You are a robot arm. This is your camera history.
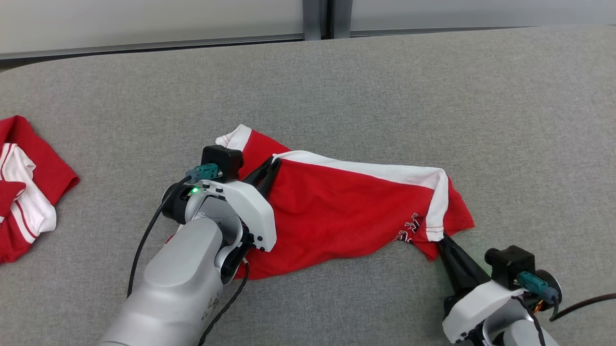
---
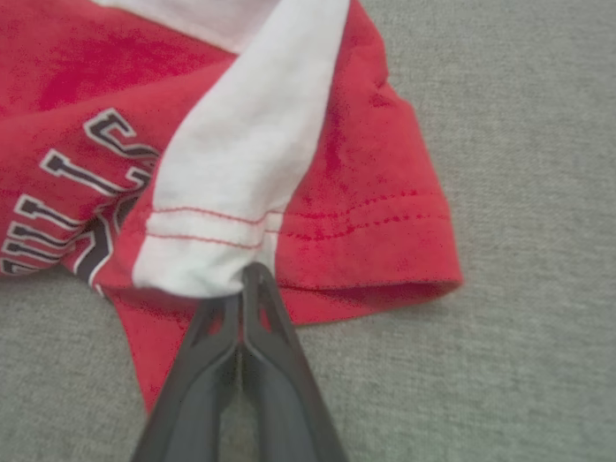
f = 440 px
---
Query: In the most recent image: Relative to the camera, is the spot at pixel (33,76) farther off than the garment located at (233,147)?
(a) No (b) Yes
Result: b
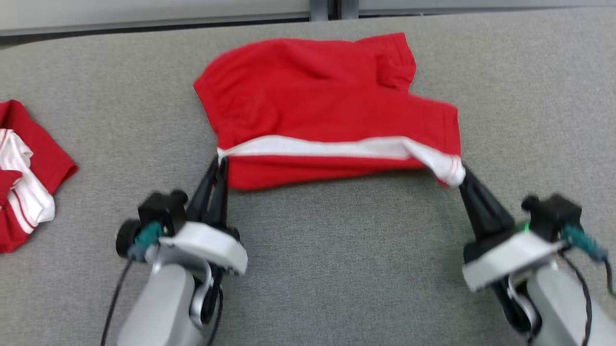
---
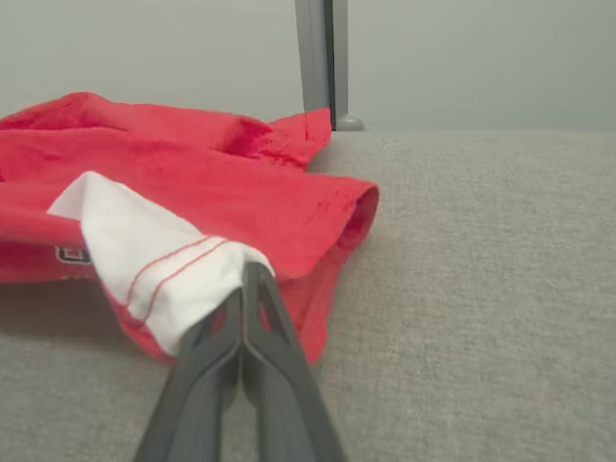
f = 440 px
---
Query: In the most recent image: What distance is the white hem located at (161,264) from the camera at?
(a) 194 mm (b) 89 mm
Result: b
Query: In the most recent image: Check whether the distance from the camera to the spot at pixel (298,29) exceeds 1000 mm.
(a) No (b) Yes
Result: a
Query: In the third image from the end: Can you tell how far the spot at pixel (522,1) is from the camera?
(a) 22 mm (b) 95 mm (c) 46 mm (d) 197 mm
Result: d
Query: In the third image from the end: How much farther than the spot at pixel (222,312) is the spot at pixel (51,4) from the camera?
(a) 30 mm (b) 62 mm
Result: a
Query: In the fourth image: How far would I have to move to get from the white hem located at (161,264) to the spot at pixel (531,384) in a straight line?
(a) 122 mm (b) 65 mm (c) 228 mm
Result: a
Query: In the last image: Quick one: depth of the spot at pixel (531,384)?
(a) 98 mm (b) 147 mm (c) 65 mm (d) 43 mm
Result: b
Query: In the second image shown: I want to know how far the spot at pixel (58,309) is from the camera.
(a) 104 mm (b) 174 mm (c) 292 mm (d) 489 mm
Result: a
